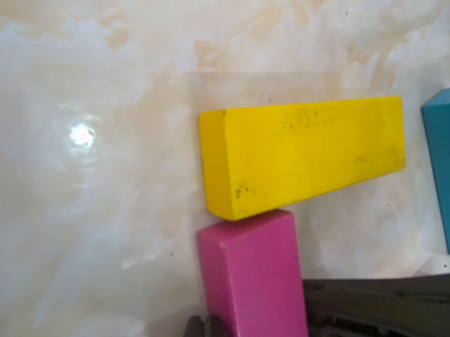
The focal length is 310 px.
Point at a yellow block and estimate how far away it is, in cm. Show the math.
Pixel: (300, 152)
Opposite edges: (299, 104), (307, 199)
Size in the image = √((307 − 299)² + (199 − 104)²) = 95 px
Real size ≈ 2.8 cm
Distance from the camera = focal length × real size / size in the image = 310 × 2.8 / 95 = 9.1 cm
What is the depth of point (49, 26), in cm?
7.5
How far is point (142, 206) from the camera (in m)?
0.088
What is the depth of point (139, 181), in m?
0.087
